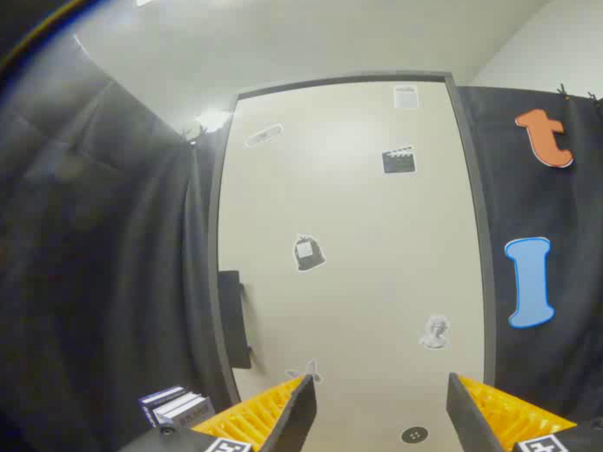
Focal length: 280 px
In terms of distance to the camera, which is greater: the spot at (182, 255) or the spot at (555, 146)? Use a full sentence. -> Measured from the camera, the farther of the spot at (182, 255) and the spot at (555, 146) is the spot at (182, 255).
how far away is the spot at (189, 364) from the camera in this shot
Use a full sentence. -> Along the camera's viewing axis, the spot at (189, 364) is 36.2 inches out.
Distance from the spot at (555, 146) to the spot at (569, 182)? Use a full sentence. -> Between the spot at (569, 182) and the spot at (555, 146), the distance is 5.4 inches.
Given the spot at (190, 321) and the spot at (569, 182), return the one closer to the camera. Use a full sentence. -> In this photo, of the spot at (190, 321) and the spot at (569, 182), the one closer to the camera is the spot at (569, 182).
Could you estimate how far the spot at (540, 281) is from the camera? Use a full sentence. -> In this image, the depth of the spot at (540, 281) is roughly 21.1 inches.
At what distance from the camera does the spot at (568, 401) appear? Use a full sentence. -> From where the picture was taken, the spot at (568, 401) is about 15.4 inches away.
